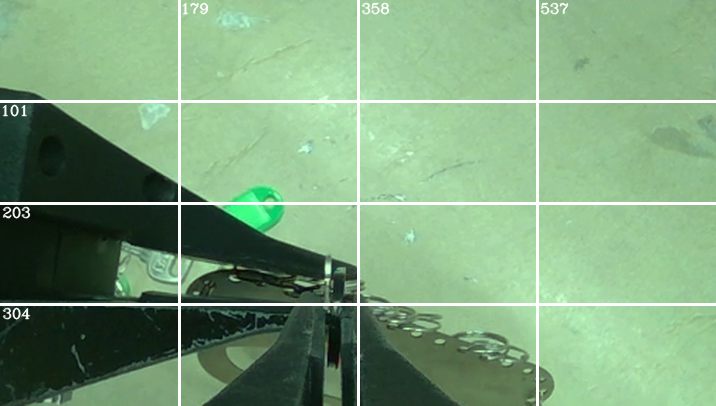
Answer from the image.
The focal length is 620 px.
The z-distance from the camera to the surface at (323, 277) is 182 millimeters.
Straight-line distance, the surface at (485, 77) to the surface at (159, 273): 199 millimeters.
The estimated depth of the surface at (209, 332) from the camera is 157 millimeters.
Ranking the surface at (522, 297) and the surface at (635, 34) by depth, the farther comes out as the surface at (635, 34).
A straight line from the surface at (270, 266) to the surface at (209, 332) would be 26 millimeters long.
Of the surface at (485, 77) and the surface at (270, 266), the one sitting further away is the surface at (485, 77).
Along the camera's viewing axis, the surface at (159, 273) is 299 millimeters out.
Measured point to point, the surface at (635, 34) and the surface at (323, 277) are 260 millimeters apart.
